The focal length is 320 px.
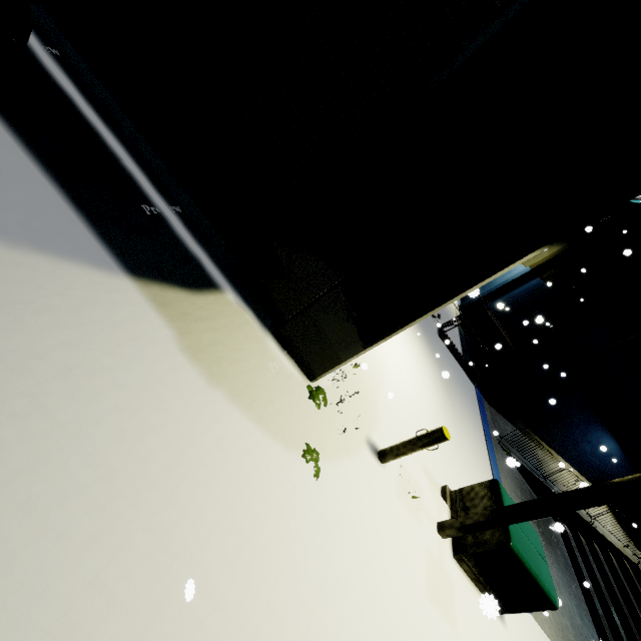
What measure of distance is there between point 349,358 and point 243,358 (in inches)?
55.6

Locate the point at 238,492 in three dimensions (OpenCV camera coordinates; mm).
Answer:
(-767, 1613, 3010)

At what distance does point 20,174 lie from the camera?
3.01m

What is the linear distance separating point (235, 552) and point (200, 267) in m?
3.18

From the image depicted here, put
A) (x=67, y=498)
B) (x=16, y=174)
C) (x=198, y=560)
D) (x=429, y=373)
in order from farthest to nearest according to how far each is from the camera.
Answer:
1. (x=429, y=373)
2. (x=16, y=174)
3. (x=198, y=560)
4. (x=67, y=498)

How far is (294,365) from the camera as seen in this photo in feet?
15.4

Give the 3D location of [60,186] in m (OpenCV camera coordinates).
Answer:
(-2.65, -1.36, 3.27)

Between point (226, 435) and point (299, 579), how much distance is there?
1501mm

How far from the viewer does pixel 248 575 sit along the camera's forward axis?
2691mm

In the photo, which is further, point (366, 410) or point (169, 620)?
point (366, 410)

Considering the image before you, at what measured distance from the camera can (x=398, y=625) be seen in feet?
11.9

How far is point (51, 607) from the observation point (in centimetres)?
181

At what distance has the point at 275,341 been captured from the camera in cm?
465

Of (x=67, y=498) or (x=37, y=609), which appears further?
(x=67, y=498)

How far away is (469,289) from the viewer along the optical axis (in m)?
3.62

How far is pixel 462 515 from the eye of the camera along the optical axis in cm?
575

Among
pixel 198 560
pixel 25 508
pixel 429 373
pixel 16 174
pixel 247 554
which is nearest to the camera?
pixel 25 508

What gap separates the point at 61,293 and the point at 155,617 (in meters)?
2.54

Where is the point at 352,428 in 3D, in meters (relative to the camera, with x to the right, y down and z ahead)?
(0.49, 1.67, 4.96)

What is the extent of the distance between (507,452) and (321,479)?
10.8 meters

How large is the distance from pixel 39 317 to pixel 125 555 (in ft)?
6.12

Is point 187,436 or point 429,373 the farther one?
point 429,373

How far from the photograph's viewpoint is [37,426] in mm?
2178
